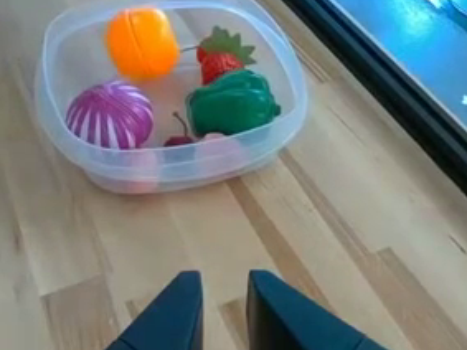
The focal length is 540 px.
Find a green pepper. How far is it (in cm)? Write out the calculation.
Pixel: (233, 108)
Edge pixels: (188, 118), (269, 91)
Apparent size = √((269 - 188)² + (118 - 91)²) = 85 px
Actual size ≈ 5.6 cm
Distance from the camera = focal length · actual size / apparent size = 540 · 5.6 / 85 = 35.6 cm
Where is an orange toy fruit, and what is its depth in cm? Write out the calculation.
Pixel: (142, 42)
Edge pixels: (129, 8), (153, 78)
Apparent size = √((153 - 129)² + (78 - 8)²) = 74 px
Actual size ≈ 5.2 cm
Distance from the camera = focal length · actual size / apparent size = 540 · 5.2 / 74 = 37.9 cm
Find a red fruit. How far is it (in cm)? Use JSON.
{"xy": [220, 65], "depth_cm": 37.6}
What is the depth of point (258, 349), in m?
0.094
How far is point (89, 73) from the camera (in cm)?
41.9
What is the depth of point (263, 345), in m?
0.092
